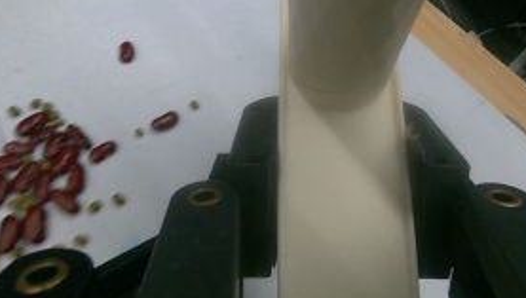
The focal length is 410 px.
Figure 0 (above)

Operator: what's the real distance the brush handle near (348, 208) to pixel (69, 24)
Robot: 0.230 m
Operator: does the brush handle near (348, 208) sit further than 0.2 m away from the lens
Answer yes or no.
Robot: No
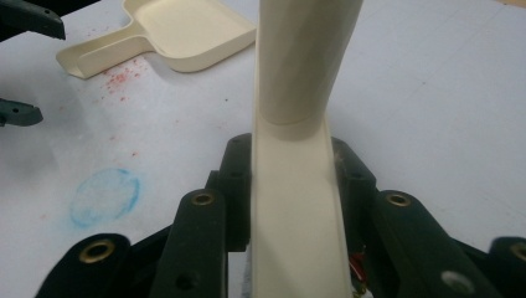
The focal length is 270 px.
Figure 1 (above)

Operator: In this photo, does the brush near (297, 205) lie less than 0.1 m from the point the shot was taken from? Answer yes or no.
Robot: Yes
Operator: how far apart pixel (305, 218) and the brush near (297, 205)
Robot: 0.005 m
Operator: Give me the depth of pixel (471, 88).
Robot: 0.208 m
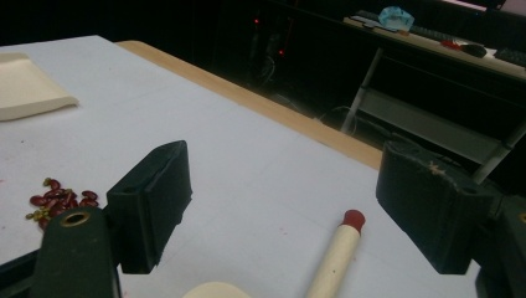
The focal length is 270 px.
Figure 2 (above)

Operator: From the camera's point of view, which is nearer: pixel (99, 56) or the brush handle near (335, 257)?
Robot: The brush handle near (335, 257)
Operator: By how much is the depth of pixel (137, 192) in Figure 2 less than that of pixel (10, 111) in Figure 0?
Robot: 0.144 m
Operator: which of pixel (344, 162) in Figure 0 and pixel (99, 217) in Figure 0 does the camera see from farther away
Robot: Pixel (99, 217) in Figure 0
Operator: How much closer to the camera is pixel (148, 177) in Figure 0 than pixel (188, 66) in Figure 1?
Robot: 0.037 m
